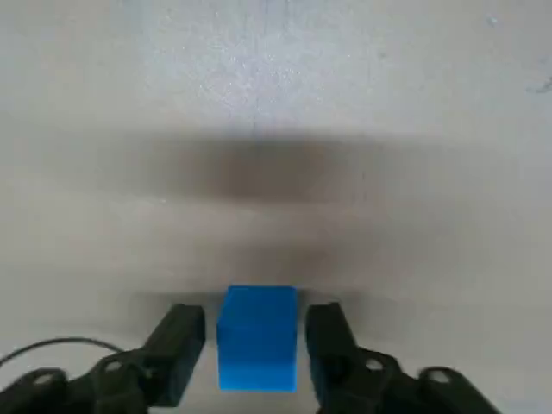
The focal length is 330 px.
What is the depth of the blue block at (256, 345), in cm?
14.7
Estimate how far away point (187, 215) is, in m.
0.161
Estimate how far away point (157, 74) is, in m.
0.144
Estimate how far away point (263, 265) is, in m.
0.168
